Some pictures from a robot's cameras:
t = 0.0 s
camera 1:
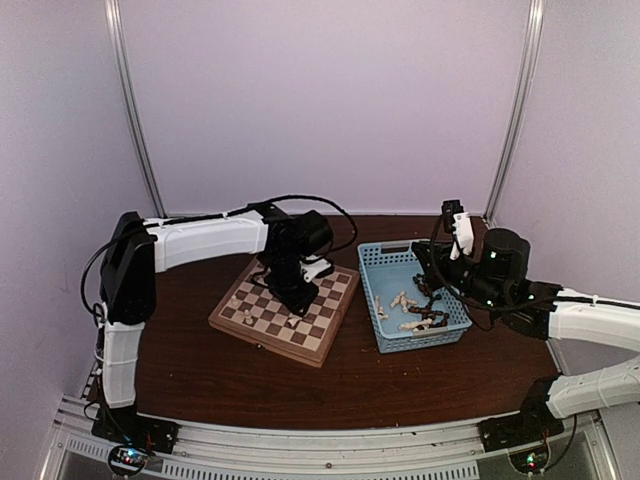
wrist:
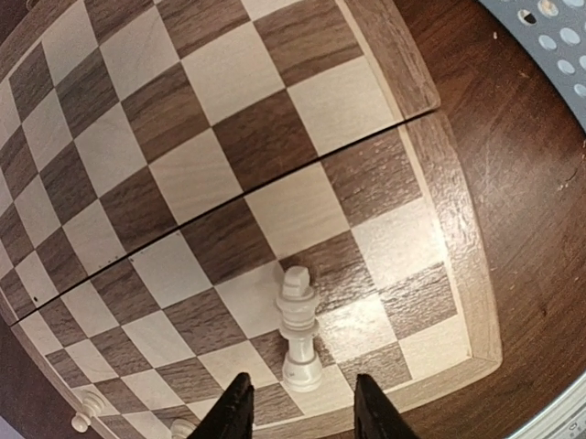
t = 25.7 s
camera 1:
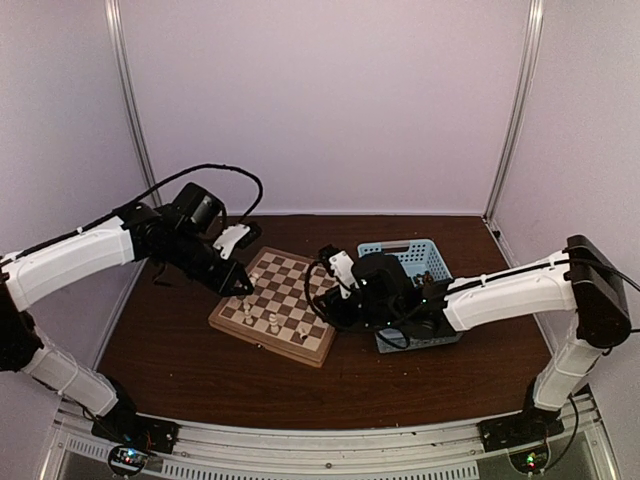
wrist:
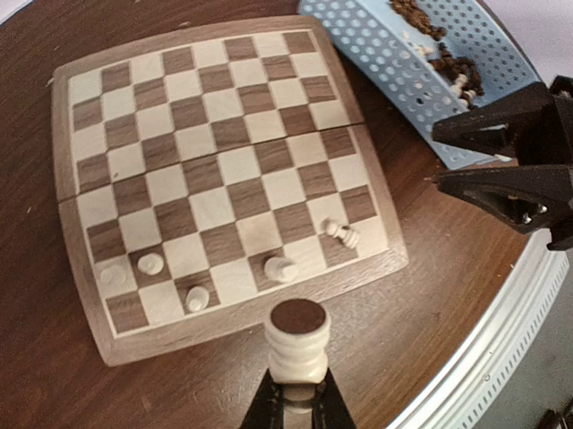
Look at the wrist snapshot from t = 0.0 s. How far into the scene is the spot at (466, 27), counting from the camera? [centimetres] I'd estimate 11.2 cm.
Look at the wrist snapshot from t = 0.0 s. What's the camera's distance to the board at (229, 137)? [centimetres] Around 10.7 cm.
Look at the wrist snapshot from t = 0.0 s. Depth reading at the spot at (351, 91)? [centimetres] It's about 10.1 cm away.
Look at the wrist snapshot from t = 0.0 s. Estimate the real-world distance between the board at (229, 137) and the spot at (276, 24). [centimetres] 4.6 cm
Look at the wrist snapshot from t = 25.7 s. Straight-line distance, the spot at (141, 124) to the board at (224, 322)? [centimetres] 17.9 cm or so.
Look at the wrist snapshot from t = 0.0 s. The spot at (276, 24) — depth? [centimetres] Its depth is about 9.5 cm.
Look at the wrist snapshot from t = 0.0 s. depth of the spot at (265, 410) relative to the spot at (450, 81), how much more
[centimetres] It's 2.7 cm deeper.
